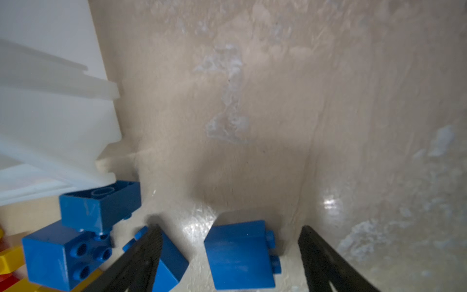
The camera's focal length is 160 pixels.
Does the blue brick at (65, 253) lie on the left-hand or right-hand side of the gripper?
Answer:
Easy: left.
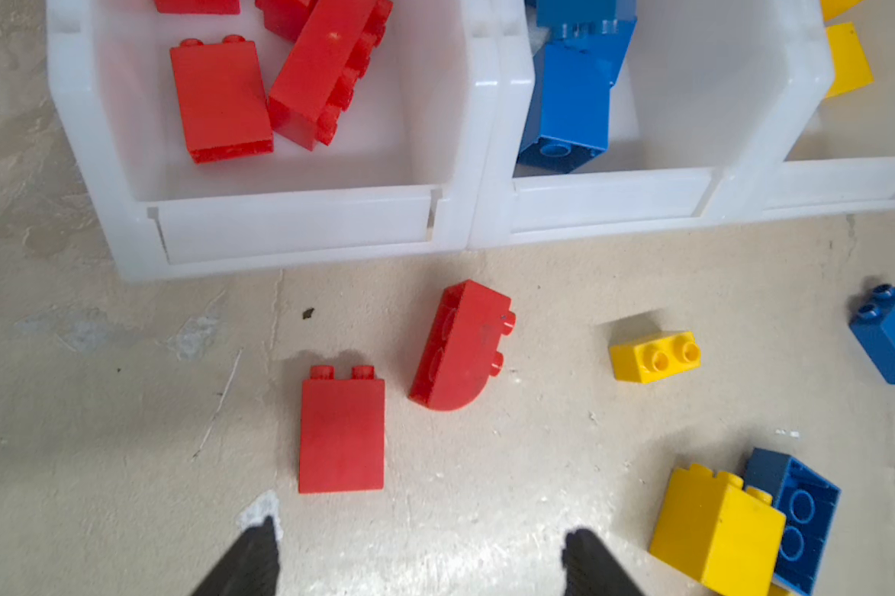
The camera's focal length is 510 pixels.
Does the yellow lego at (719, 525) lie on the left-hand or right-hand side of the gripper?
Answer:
Easy: right.
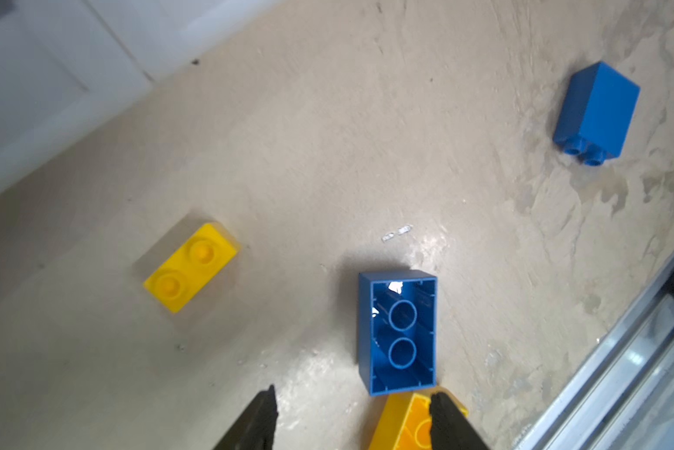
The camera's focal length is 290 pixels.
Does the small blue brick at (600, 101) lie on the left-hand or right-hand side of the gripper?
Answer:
Easy: right.
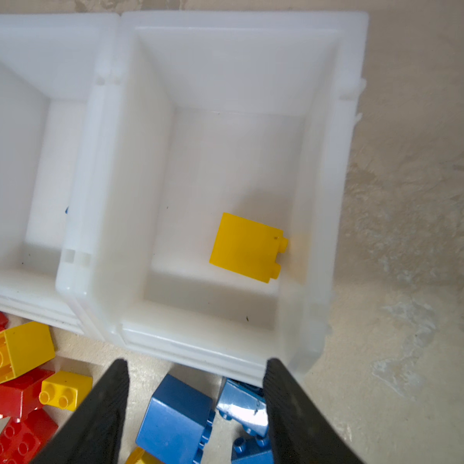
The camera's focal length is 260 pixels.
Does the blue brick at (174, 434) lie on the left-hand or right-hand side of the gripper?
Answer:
Easy: left.
